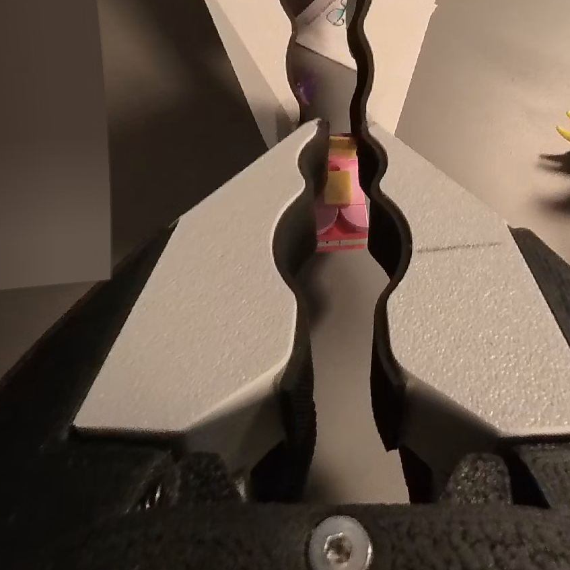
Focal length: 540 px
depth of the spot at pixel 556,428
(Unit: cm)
The depth is 6.6 cm.
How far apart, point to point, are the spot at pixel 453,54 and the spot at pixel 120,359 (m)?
My estimate is 0.197 m.
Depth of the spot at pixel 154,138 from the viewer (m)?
Looks like 0.206 m.
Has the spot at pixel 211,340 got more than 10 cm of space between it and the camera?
no
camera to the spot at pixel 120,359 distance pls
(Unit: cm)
It's roughly 8.0 cm from the lens.
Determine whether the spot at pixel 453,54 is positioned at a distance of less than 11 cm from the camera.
no
